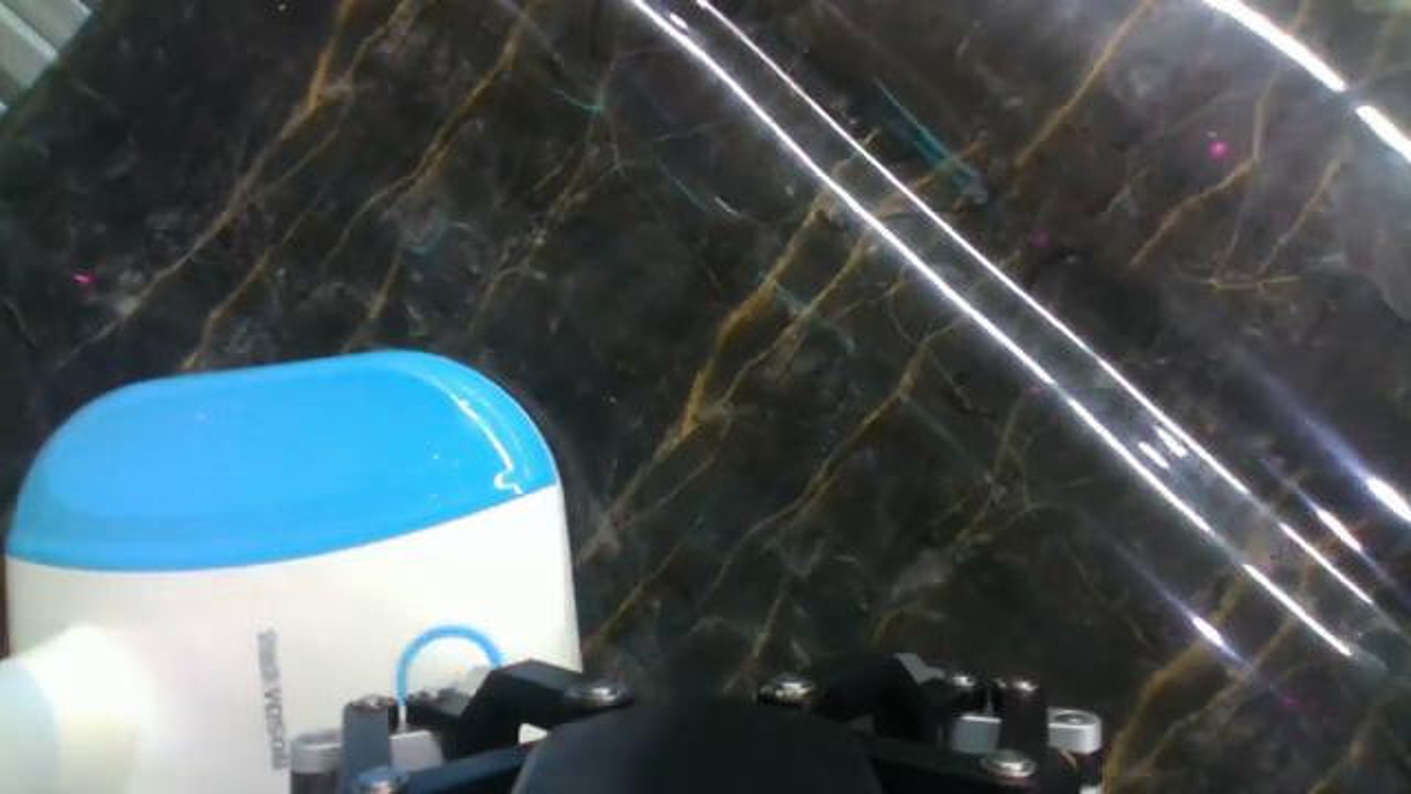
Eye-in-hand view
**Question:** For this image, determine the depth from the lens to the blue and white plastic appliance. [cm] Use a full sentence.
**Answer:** The camera is separated from the blue and white plastic appliance by 25.9 centimetres.

